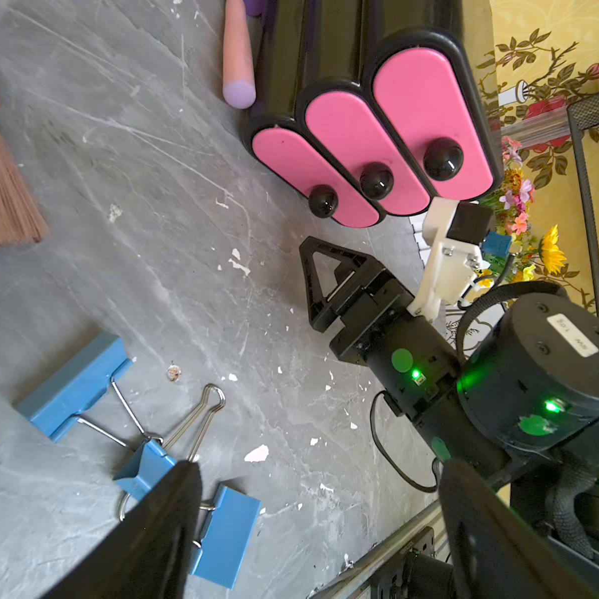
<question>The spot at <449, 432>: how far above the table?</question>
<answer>15.4cm</answer>
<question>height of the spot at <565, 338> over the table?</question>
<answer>21.7cm</answer>
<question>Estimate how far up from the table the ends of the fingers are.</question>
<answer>15.6cm</answer>
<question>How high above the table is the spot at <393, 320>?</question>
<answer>11.8cm</answer>
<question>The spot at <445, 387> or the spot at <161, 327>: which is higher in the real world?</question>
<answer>the spot at <445, 387></answer>
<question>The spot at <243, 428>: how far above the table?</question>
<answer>0.0cm</answer>
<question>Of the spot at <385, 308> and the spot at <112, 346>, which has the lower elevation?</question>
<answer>the spot at <112, 346></answer>
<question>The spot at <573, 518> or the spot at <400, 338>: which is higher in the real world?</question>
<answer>the spot at <573, 518></answer>
